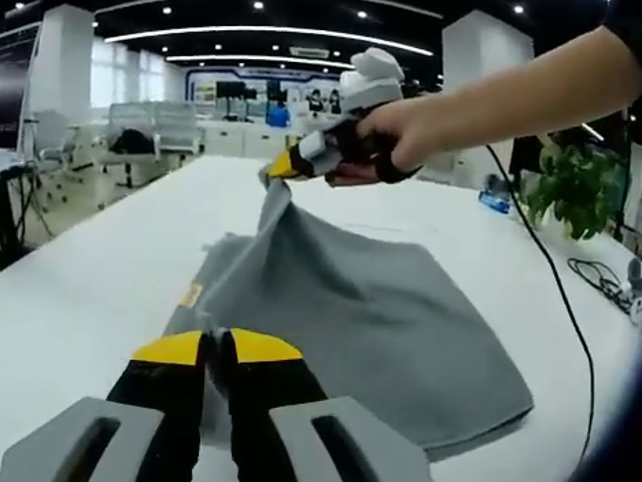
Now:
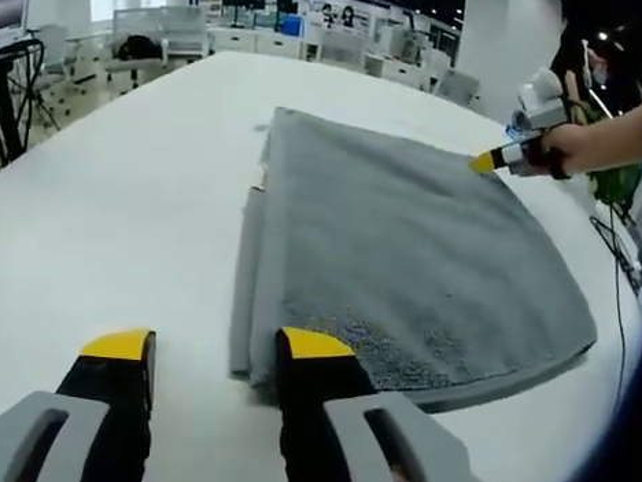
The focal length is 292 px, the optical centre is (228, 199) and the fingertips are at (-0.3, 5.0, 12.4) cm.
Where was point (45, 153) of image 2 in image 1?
[43, 259]
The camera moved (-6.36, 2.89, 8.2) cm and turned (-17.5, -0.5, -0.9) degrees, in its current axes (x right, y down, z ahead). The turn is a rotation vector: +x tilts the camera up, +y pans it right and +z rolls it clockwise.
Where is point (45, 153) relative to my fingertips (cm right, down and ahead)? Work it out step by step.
Match in image 1: (43, 259)
Lens distortion: too large to triangulate
Estimated depth ≈ 26.9 cm
Right of the camera ≈ -19.8 cm
Down from the camera ≈ -5.0 cm
Offset = (right, down, depth) - fingertips = (-19.8, -5.0, 26.9) - (-0.3, 5.0, 12.4) = (-19.5, -10.0, 14.5) cm
Between the fingers? no
